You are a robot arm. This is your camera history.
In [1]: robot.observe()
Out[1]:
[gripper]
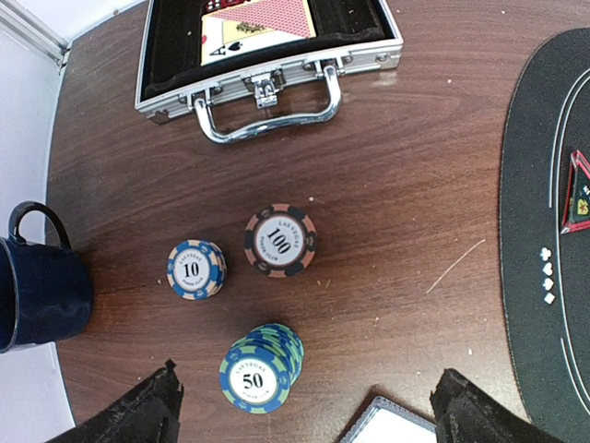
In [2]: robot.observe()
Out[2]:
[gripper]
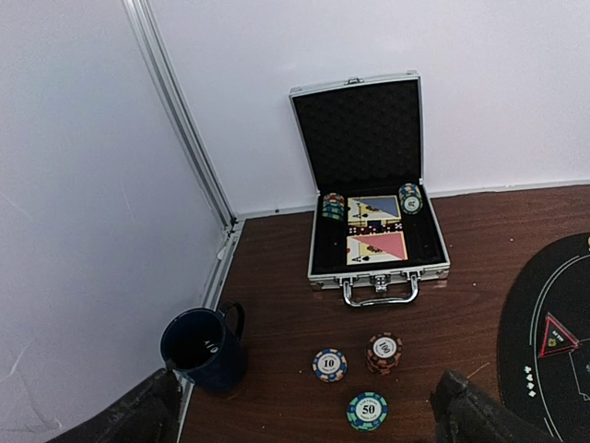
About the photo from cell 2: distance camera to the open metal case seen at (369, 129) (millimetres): 484
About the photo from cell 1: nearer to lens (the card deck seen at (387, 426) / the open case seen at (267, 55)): card deck
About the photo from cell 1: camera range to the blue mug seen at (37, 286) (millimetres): 163
